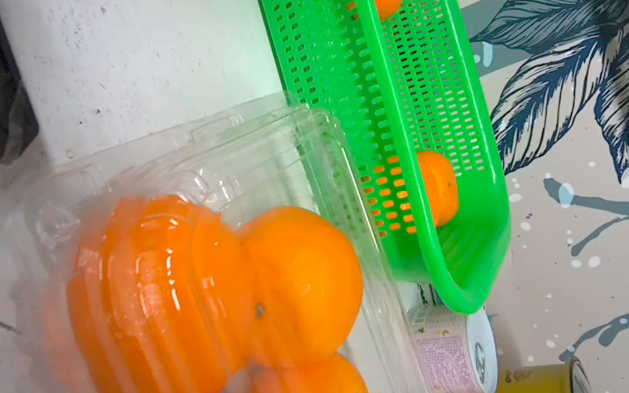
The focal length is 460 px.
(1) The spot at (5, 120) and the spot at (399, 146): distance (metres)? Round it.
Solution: ~0.20 m
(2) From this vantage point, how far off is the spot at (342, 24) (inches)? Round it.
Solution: ~12 in
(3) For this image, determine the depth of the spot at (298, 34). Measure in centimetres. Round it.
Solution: ~33 cm
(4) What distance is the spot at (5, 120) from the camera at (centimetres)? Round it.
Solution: ~12 cm
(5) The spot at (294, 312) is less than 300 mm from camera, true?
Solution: yes
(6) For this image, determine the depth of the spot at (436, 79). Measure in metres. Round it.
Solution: ~0.49 m
